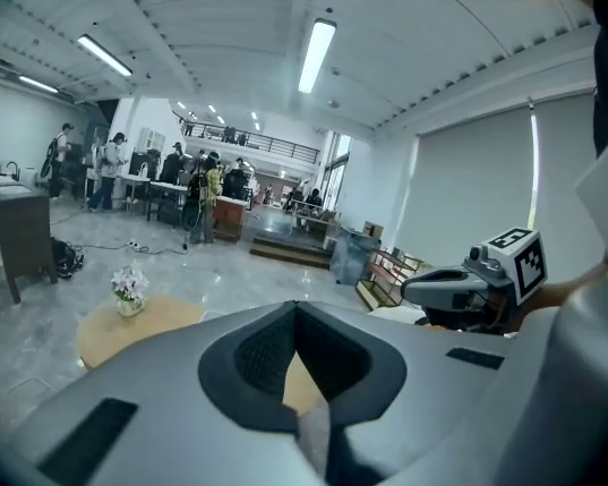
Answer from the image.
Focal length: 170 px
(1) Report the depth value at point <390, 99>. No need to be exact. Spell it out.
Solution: seven feet
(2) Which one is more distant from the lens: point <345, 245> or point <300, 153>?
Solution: point <300, 153>
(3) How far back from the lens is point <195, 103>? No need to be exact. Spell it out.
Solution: eight feet
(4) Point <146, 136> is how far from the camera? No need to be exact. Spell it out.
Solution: nine feet
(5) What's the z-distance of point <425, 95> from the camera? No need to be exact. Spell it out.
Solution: five feet
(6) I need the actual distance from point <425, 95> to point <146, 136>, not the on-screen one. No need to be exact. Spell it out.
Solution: nineteen feet
